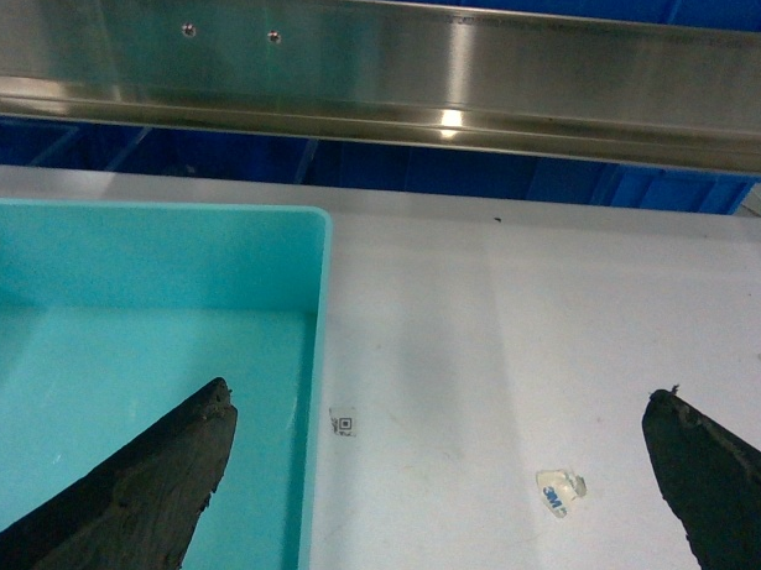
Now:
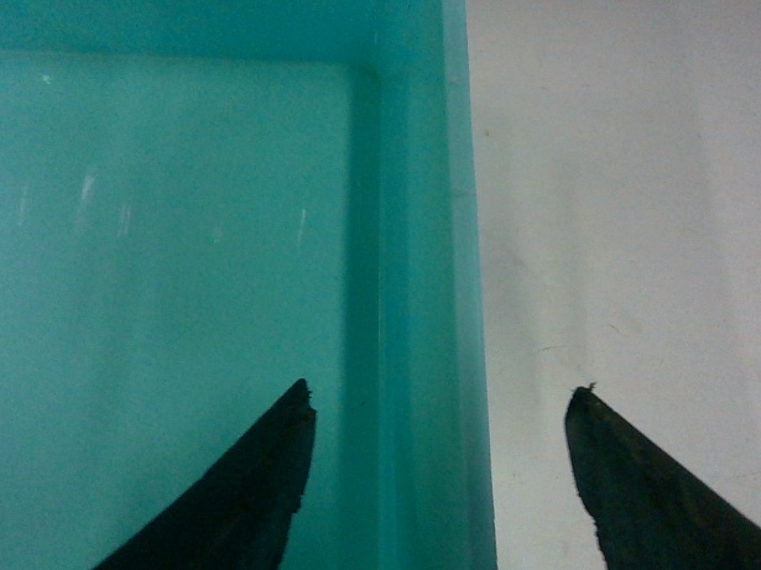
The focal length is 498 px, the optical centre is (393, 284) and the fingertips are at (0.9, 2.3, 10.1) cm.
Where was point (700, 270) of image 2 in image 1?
[499, 419]
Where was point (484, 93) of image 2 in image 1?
[379, 325]
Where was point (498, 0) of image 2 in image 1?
[388, 273]
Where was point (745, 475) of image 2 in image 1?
[522, 541]
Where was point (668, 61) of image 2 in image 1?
[484, 304]
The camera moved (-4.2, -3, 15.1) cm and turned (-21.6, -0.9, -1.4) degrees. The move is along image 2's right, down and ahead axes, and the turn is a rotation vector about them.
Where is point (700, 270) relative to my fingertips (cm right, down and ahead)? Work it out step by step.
Match in image 1: (499, 419)
Lens distortion: small
Without the rotation = (499, 419) rotated by (21.6, 0.9, 1.4) degrees = (503, 231)
Parallax in x = 503 - 700 = -197 px
Pixels from centre = 503 - 393 = 110 px
Depth = (focal length × move right - pixels from centre × move ahead) / parallax = (498 × (-4.2) - 110 × 15.1) / (-197) = (-2091.6 - 1661) / (-197) = -3752.6 / (-197) = 19.0 cm
Right of the camera = (x - centre x) × depth / focal length = (700 - 393) × 19.0 / 498 = 11.7 cm
Down from the camera = (y - centre y) × depth / focal length = (270 - 284) × 19.0 / 498 = -0.5 cm
From the fingertips = (right, down, depth) - fingertips = (11.7, -0.5, 19.0) - (0.9, 2.3, 10.1) = (10.8, -2.8, 8.9) cm
Between the fingers? no
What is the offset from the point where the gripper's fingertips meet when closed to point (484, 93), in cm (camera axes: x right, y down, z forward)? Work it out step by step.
Match in image 1: (379, 325)
Lens distortion: small
Without the rotation = (379, 325) rotated by (21.6, 0.9, 1.4) degrees = (388, 133)
Parallax in x = 388 - 484 = -96 px
Pixels from centre = 388 - 393 = -5 px
Depth = (focal length × move right - pixels from centre × move ahead) / parallax = (498 × (-4.2) - (-5) × 15.1) / (-96) = (-2091.6 - (-75.5)) / (-96) = -2016.1 / (-96) = 21.0 cm
Right of the camera = (x - centre x) × depth / focal length = (484 - 393) × 21.0 / 498 = 3.8 cm
Down from the camera = (y - centre y) × depth / focal length = (93 - 284) × 21.0 / 498 = -8.1 cm
From the fingertips = (right, down, depth) - fingertips = (3.8, -8.1, 21.0) - (0.9, 2.3, 10.1) = (2.9, -10.4, 10.9) cm
Between the fingers? no
